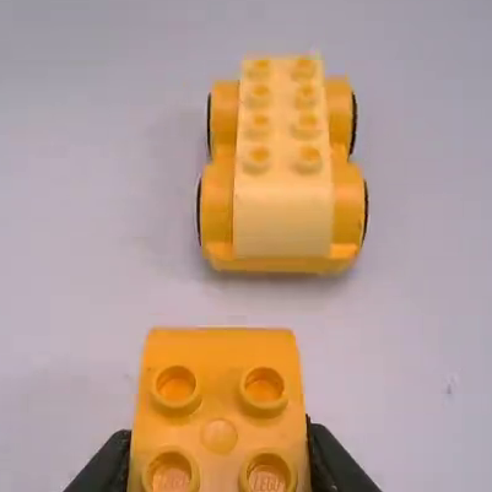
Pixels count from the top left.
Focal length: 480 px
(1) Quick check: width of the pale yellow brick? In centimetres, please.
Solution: about 3.0 cm
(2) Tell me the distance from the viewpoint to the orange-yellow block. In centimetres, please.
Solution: about 9.1 cm
